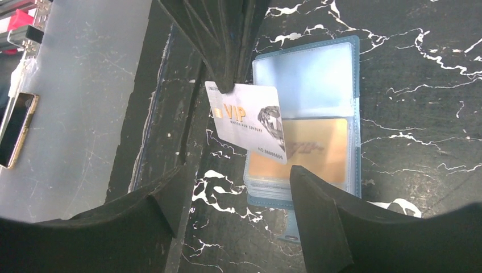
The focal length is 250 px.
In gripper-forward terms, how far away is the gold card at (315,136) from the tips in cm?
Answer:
5.6
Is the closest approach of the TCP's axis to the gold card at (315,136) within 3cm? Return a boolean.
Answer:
false
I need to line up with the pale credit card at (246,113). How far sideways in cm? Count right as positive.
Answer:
+0.6
